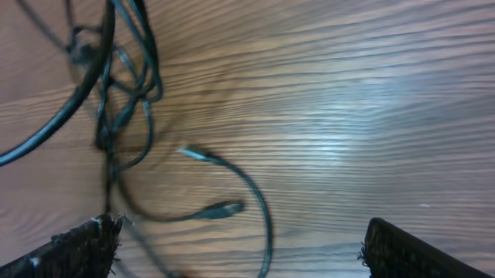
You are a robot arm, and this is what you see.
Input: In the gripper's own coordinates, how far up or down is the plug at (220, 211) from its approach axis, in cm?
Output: down 8.4 centimeters
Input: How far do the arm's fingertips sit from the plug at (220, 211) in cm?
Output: 13.8 centimeters
